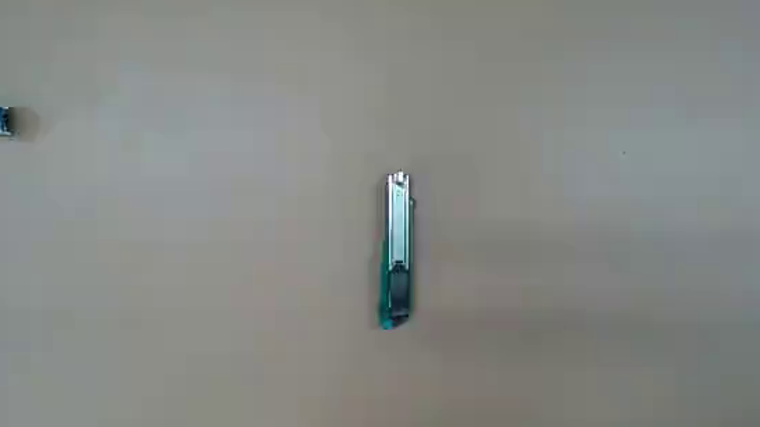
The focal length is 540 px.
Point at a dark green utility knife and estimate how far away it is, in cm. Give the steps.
Location: (395, 285)
Endpoints: (395, 326), (399, 172)
Size in pixels = √((399 − 395)² + (326 − 172)²) = 154 px
Real size ≈ 16.8 cm
Distance = focal length × real size / size in pixels = 540 × 16.8 / 154 = 58.9 cm
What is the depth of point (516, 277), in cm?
60.0
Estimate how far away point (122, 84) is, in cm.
57.5
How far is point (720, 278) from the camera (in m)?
0.59
